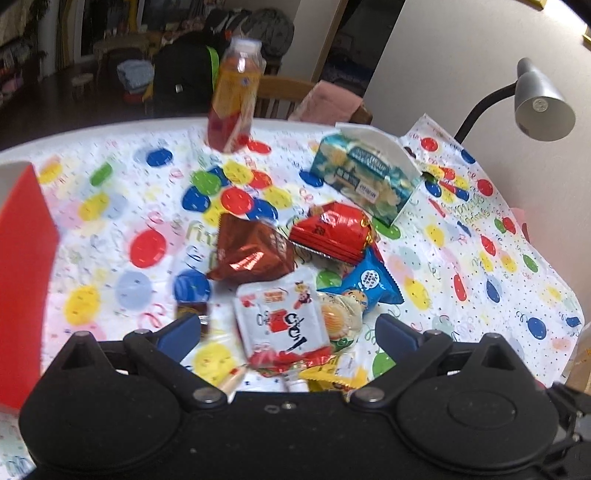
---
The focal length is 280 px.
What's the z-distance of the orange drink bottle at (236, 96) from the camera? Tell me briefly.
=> 13.6in or so.
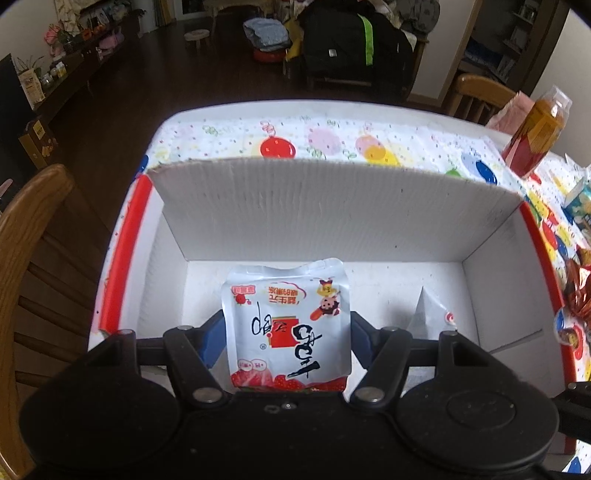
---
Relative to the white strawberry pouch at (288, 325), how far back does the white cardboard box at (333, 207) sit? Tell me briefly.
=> 1.6in.
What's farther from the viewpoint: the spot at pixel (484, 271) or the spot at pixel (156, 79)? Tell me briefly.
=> Looks like the spot at pixel (156, 79).
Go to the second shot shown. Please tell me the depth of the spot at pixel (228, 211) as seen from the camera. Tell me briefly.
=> The spot at pixel (228, 211) sits about 7.0in away.
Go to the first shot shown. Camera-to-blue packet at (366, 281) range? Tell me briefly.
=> 10.2in from the camera.
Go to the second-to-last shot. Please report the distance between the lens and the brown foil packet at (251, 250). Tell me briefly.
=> Roughly 9.4in from the viewpoint.
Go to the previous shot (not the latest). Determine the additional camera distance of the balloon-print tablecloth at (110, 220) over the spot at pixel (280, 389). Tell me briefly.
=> 2.2in, approximately.
